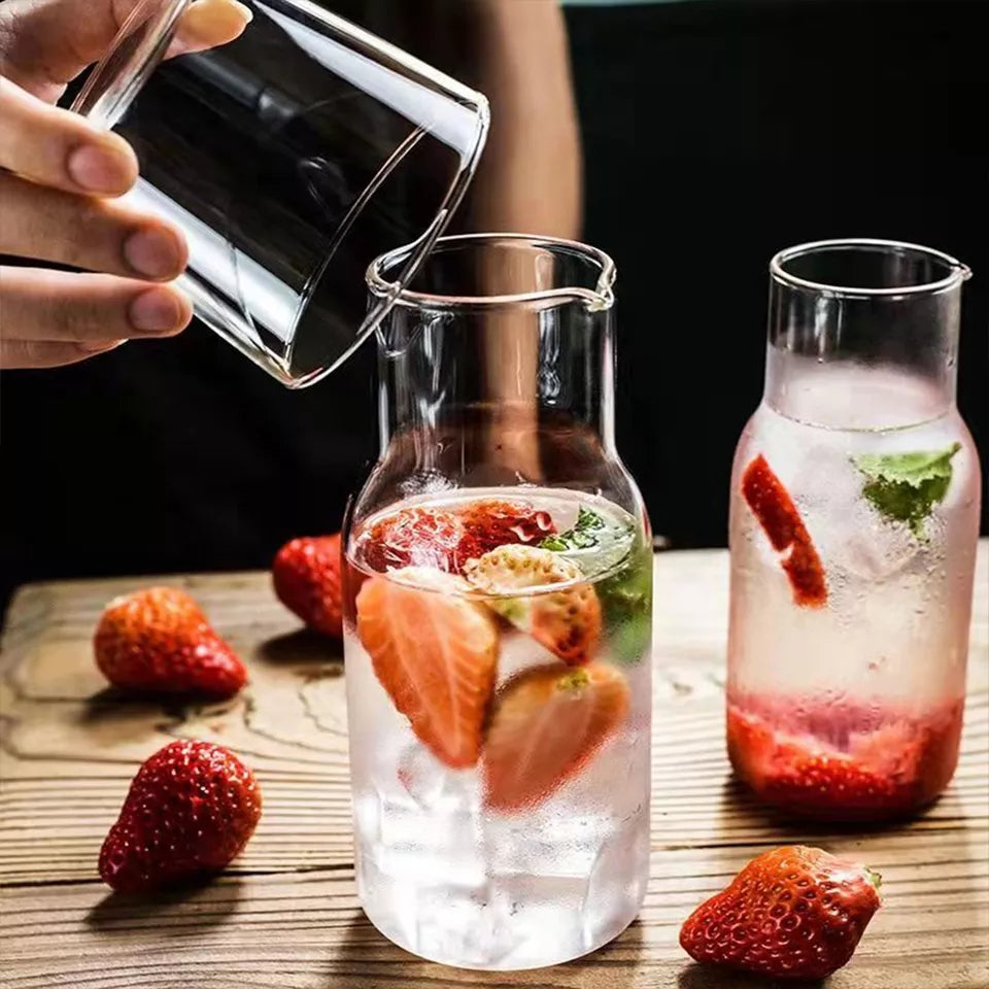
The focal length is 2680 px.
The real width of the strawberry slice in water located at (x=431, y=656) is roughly 33 mm.
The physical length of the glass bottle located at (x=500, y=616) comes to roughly 191 mm.
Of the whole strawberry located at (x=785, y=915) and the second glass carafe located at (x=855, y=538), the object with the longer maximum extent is the second glass carafe.
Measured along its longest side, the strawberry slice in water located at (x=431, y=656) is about 53 mm.
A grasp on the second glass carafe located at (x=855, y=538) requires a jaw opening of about 69 mm.
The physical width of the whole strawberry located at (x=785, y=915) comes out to 34 mm.
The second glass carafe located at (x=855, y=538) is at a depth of 747 mm.
